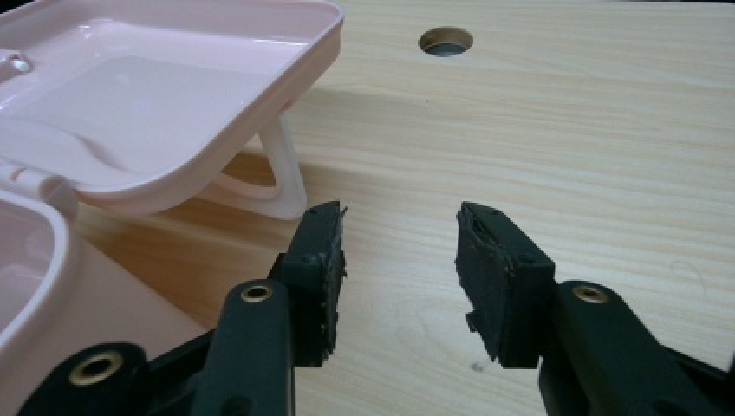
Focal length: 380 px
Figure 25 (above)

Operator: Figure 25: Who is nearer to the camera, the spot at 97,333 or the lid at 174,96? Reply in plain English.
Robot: Of the spot at 97,333 and the lid at 174,96, the one in front from the camera's view is the spot at 97,333.
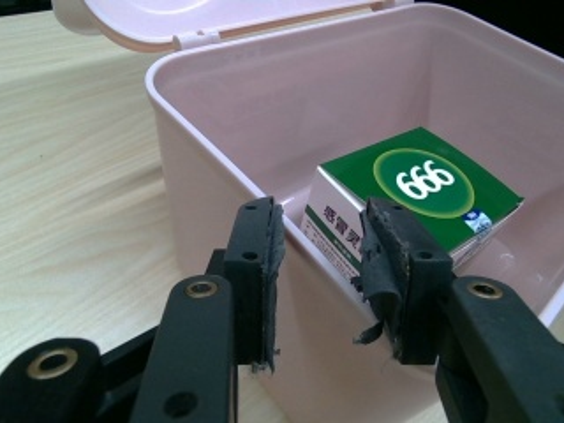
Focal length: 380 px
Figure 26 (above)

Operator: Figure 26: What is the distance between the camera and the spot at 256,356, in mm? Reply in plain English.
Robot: The image puts the spot at 256,356 at a depth of 79 millimeters.
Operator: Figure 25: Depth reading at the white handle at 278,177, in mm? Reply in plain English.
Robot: The depth at the white handle at 278,177 is 222 millimeters.
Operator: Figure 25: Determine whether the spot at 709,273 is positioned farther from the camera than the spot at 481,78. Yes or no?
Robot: no
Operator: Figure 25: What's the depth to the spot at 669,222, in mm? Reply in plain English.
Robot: The image puts the spot at 669,222 at a depth of 215 millimeters.
